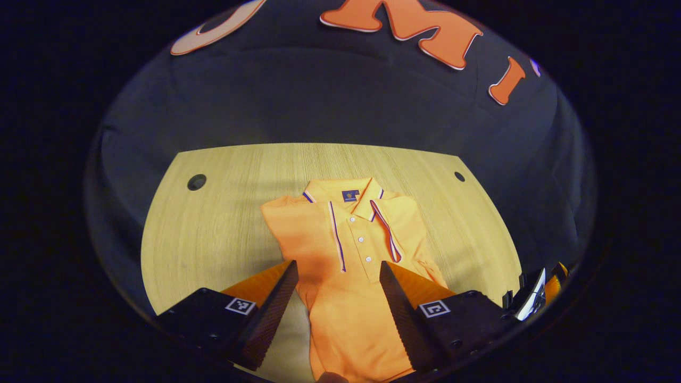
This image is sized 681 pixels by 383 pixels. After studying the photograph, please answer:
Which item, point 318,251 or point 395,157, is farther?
point 395,157

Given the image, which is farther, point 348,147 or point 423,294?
point 348,147

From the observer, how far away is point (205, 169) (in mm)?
346

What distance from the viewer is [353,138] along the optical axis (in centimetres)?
49.7

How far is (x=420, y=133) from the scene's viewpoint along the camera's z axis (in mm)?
494

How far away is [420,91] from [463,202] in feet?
1.34

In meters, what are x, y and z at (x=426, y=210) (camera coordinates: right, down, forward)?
(0.222, 0.044, 0.393)

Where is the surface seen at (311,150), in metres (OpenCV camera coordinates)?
(-0.082, -0.148, 0.472)

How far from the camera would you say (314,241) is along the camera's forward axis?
0.955 ft

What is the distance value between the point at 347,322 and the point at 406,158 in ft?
1.80

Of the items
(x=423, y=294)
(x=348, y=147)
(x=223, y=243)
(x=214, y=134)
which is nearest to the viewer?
(x=423, y=294)

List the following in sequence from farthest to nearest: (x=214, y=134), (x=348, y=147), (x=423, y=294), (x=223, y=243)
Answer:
1. (x=348, y=147)
2. (x=214, y=134)
3. (x=223, y=243)
4. (x=423, y=294)

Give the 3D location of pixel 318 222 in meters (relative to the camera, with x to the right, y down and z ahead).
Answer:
(-0.040, 0.058, 0.319)

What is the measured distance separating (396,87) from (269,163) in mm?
393

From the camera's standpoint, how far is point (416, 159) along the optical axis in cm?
55.2

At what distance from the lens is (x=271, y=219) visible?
0.30 meters

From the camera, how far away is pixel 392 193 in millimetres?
414

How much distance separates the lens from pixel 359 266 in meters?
0.27

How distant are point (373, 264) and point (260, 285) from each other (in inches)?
9.01

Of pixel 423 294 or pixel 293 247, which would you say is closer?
pixel 423 294

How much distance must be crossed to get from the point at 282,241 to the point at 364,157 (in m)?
0.36

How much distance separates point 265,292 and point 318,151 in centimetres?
44.4

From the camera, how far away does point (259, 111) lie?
1.083 ft
